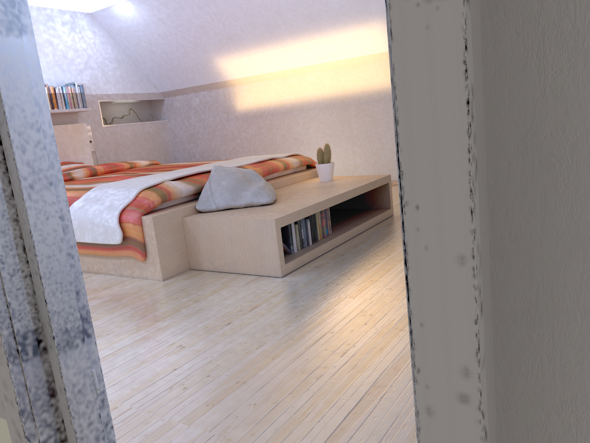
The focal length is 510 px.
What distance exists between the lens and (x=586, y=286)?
23.5 inches

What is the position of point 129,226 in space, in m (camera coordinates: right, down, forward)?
(-0.89, 0.03, 2.76)

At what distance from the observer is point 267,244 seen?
8.52 ft

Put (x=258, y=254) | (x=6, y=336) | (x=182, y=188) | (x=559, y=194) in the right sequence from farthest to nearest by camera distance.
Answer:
(x=182, y=188)
(x=258, y=254)
(x=6, y=336)
(x=559, y=194)

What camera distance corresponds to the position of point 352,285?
2367 mm

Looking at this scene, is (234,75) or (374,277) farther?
(234,75)

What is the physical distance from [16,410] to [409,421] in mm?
913

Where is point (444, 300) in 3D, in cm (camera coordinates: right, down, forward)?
(15, 8, 51)

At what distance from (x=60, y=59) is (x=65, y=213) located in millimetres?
5097

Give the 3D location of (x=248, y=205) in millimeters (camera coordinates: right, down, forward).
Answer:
(-273, -92, 2974)

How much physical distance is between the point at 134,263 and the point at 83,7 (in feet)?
13.6

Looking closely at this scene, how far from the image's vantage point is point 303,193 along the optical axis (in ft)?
10.8

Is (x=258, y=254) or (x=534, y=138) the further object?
(x=258, y=254)

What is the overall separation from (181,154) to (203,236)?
419 centimetres

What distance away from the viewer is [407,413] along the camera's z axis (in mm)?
1329

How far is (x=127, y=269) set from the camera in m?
2.92

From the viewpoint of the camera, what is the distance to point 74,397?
1.15 metres

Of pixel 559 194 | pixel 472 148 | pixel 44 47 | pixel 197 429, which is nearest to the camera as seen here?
pixel 472 148

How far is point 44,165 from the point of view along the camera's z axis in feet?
3.56

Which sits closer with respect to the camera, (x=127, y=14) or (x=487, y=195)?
(x=487, y=195)

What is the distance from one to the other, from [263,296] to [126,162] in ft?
10.4

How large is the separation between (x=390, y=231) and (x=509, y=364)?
2669 mm

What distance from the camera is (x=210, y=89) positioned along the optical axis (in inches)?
246
